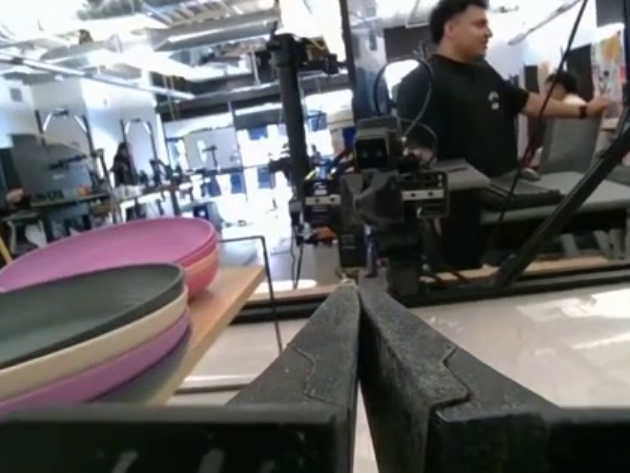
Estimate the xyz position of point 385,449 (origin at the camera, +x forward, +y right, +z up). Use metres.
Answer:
(0.083, 0.012, -0.036)

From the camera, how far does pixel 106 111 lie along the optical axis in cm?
483.2

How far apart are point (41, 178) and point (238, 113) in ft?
6.00

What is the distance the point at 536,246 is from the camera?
759mm

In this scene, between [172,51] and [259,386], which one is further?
[172,51]

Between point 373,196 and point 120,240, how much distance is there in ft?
0.91

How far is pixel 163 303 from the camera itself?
24.3 centimetres

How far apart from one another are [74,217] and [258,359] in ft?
12.70

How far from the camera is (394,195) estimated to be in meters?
0.57

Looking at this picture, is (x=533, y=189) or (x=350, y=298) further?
(x=533, y=189)

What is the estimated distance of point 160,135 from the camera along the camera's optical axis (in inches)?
188.82

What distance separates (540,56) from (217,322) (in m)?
4.89

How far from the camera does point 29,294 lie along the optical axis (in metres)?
0.34

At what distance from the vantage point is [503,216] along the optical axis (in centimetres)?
108.0

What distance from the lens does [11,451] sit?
0.03m

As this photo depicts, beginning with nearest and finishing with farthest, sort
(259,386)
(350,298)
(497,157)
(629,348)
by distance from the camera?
1. (259,386)
2. (350,298)
3. (629,348)
4. (497,157)

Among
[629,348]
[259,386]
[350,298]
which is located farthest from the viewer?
[629,348]

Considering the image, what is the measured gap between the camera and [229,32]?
472.6 cm

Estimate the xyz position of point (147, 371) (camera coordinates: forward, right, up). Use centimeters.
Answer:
(23.0, -8.0, -6.4)

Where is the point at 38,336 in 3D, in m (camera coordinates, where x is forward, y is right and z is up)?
(0.313, -0.180, -0.065)

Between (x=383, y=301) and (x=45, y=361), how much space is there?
0.511ft

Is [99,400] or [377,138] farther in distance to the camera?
[377,138]

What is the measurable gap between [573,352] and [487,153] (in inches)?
47.98
